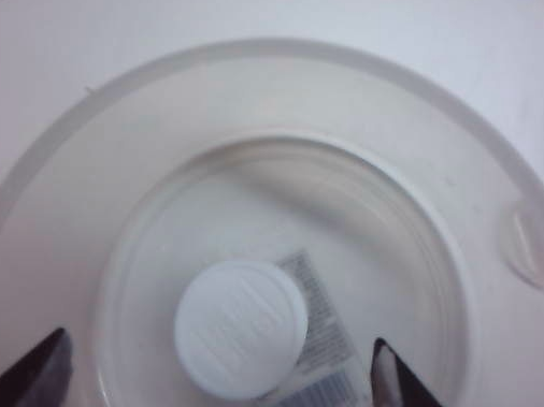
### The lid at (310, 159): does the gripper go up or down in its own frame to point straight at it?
down

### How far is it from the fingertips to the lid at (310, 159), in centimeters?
11.0 centimeters

